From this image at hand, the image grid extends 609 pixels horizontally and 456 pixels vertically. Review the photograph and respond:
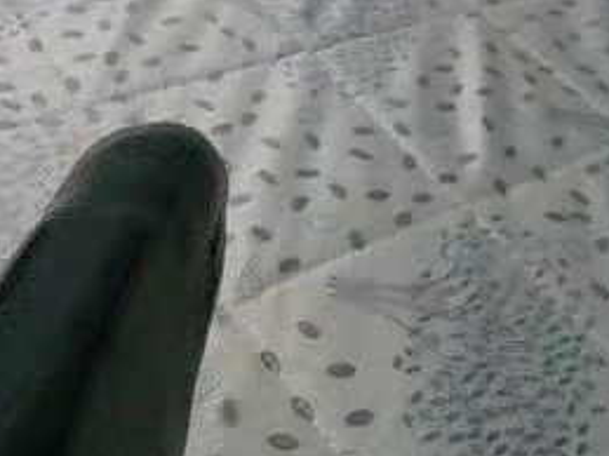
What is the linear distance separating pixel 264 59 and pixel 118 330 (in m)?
0.312

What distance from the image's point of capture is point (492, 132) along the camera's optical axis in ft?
1.200

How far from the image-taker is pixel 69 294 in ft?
0.233

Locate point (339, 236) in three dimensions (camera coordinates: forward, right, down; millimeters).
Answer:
(318, 13, 3)

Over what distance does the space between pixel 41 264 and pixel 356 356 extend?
218 millimetres

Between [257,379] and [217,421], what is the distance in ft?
0.056

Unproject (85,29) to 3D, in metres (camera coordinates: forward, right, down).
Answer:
(0.372, -0.082, -0.076)

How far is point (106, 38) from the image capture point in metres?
0.369

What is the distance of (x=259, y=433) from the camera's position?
0.873 feet

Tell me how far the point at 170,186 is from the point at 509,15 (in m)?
0.367

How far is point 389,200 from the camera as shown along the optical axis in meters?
0.332

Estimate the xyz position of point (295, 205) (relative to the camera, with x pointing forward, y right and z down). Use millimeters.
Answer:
(324, -2, -8)

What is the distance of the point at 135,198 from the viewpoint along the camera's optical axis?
0.269 ft

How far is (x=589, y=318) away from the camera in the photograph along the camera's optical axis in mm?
309

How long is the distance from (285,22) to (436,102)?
2.85 inches

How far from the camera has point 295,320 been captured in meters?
0.293

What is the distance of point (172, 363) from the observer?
0.087m

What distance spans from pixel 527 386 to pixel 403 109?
4.97 inches
